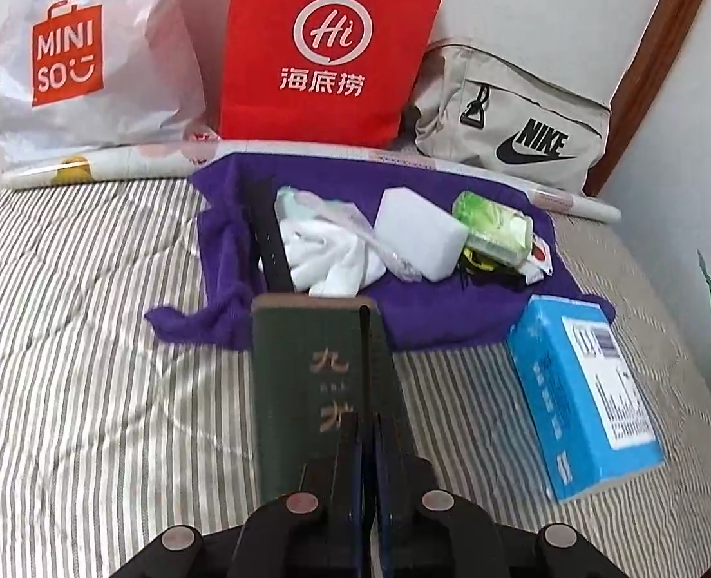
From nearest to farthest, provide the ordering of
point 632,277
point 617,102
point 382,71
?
point 382,71, point 632,277, point 617,102

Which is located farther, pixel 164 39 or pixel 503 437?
pixel 164 39

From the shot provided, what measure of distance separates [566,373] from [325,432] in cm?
18.0

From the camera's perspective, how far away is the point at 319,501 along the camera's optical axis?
7.7 centimetres

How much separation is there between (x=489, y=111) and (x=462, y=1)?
7.62 inches

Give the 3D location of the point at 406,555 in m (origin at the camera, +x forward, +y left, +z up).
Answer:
(0.065, -0.010, -0.052)

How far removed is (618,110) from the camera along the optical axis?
613 mm

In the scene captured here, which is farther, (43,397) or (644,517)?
(644,517)

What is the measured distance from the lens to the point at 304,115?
43.9 centimetres

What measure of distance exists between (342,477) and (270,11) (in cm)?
42.7

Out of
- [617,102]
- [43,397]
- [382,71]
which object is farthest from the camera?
[617,102]

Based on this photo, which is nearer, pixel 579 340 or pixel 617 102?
pixel 579 340

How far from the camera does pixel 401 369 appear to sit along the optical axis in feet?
0.954

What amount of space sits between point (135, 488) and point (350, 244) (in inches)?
8.67

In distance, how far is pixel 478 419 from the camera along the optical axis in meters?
0.274

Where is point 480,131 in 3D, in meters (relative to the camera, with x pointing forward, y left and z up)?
(0.473, -0.162, 0.209)

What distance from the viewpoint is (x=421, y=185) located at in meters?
0.430

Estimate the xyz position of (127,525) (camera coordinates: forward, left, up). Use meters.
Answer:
(0.168, 0.132, -0.131)

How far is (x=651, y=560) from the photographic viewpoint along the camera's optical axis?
0.208 m

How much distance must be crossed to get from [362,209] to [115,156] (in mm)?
266

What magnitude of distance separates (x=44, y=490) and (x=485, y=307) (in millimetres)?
342

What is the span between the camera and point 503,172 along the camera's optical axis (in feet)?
1.657

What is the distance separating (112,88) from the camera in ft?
0.951
